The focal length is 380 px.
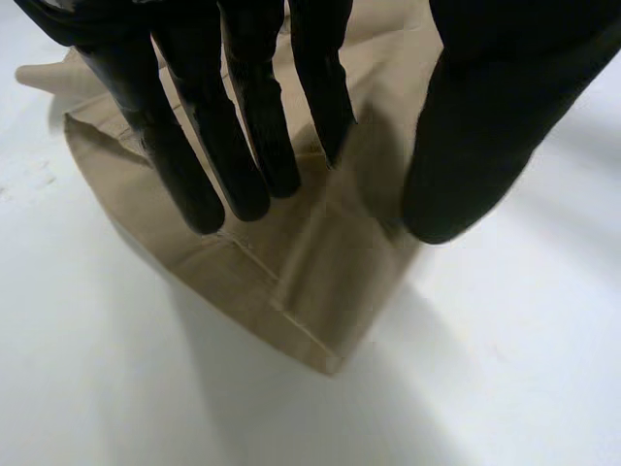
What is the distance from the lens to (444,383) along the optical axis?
20.1 cm

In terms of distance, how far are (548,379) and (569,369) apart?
0.043 ft

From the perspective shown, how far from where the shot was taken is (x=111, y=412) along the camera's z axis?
199 millimetres

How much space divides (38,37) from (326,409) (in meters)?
0.49

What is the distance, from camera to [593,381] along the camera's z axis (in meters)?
0.20

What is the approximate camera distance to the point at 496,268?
0.23 meters

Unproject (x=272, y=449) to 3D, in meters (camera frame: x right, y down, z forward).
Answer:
(-0.020, 0.106, 0.188)

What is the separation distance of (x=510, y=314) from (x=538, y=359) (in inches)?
1.06

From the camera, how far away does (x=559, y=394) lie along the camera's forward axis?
196mm

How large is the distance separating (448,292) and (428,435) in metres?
0.08

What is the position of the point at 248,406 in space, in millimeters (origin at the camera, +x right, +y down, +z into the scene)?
(-33, 89, 199)

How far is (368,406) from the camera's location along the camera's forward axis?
197 mm

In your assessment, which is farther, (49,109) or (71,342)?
(49,109)

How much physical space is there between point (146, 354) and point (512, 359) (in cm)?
20.3

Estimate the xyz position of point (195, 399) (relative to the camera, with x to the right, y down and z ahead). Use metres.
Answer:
(-0.062, 0.087, 0.201)

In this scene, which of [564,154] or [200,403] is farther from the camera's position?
[564,154]

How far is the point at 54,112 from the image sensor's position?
31.4 cm

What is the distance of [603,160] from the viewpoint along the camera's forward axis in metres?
0.27

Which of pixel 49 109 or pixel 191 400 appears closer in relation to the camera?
pixel 191 400

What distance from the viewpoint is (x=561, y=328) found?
21.2 cm

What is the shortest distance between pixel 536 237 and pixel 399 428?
0.484ft
